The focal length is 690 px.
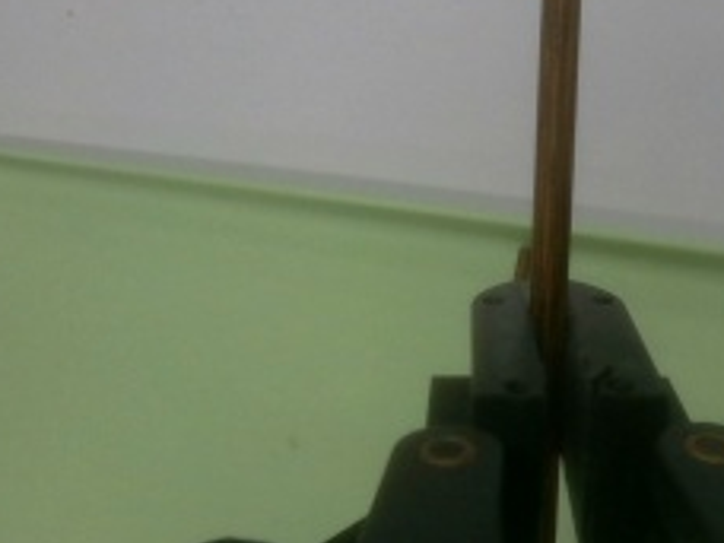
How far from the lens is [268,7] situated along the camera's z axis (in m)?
0.27

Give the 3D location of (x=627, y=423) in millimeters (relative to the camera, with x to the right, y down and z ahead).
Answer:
(28, 16, 70)

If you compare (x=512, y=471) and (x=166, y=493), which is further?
(x=166, y=493)

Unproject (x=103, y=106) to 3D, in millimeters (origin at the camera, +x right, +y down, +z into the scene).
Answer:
(-105, -68, 309)

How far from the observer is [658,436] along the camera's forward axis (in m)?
0.07

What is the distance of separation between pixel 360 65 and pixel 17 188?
16.8cm

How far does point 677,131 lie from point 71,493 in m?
0.26

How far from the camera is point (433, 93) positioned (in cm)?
23.4

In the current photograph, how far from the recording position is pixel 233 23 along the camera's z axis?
0.28 meters

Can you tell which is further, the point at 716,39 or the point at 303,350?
the point at 303,350

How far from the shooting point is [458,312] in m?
0.22

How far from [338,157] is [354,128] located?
1.1cm

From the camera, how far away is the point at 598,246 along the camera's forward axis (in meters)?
0.20

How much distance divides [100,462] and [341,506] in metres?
0.10

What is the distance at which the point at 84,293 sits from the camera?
0.973 feet

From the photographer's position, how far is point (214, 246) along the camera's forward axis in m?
0.27

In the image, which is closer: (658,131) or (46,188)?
(658,131)

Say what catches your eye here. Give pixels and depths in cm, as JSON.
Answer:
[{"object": "tray", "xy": [169, 385], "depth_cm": 27.0}, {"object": "chopstick", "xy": [557, 131], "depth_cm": 8.9}]
